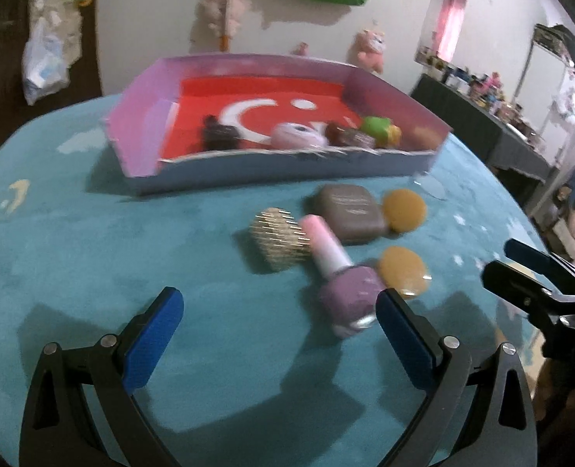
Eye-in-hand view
Please tell me the depth of the dark bottle at (219, 134) as seen from the camera. Measure in mm. Reply in plain English.
185 millimetres or so.
I need to know: is the gold studded cylinder at (279, 239) over 240 millimetres from the camera? (Y/N)
N
Next, the distance between the point at (263, 250) and the dark bottle at (219, 134). Measure in mm. Reply in plain English.
Looks like 113 millimetres.
Is the red floor at (192, 114) in excess of 400 millimetres from the lens? (Y/N)
N
Measured from the camera, is the point at (378, 349) farther than the point at (372, 231)? (Y/N)
N
Give the depth of the pale pink cap at (326, 245) relative to the camera. Measure in mm. Reply in plain English.
About 141 millimetres.
Looking at this photo, what's the depth of the point at (183, 269), in mm? Reply in plain English.
I'd estimate 131 millimetres.
How far away from the viewer does the point at (330, 329) sit, in mm? Reply in plain English.
About 124 millimetres.
